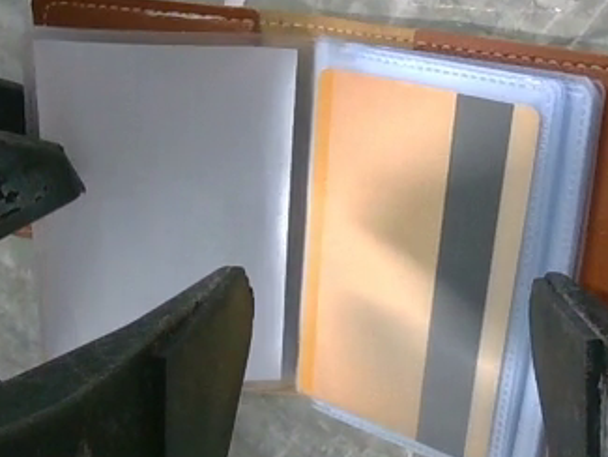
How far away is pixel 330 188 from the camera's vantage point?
0.177 metres

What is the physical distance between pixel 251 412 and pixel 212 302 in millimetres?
107

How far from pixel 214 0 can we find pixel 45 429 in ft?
0.472

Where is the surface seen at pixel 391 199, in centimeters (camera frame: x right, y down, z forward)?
(2.0, -0.7, 16.7)

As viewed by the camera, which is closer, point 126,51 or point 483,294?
point 483,294

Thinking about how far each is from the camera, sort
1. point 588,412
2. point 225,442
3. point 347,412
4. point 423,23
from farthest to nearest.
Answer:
point 347,412, point 423,23, point 225,442, point 588,412

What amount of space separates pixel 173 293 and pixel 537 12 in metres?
0.117

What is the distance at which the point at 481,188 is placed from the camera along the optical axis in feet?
0.500

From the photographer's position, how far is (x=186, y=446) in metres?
0.117

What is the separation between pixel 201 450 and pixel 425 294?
0.213ft

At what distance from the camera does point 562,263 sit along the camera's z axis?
5.86 inches

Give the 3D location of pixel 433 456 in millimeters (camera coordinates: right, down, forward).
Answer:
(31, 55, 178)

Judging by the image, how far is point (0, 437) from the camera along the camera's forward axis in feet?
0.241

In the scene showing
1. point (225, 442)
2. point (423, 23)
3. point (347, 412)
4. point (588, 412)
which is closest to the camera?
point (588, 412)

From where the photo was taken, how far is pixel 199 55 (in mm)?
181

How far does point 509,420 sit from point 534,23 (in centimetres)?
8.8

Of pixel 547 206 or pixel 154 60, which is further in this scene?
pixel 154 60

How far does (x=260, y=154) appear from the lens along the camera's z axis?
188mm

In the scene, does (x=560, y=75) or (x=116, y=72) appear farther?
(x=116, y=72)

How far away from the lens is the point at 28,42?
7.25 inches

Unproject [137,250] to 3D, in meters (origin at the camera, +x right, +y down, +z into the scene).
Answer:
(-0.042, 0.005, 0.198)

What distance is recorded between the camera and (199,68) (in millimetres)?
182

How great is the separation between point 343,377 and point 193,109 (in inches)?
3.01
